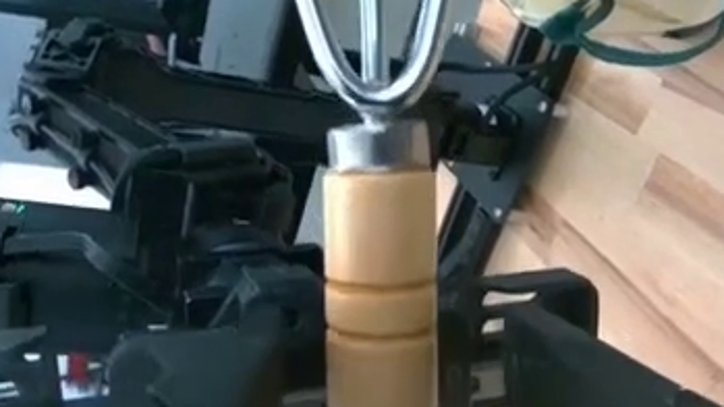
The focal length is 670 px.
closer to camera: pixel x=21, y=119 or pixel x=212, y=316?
Closer: pixel x=212, y=316

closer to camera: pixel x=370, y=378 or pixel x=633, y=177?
Closer: pixel x=370, y=378

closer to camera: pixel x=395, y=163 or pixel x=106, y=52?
Closer: pixel x=395, y=163

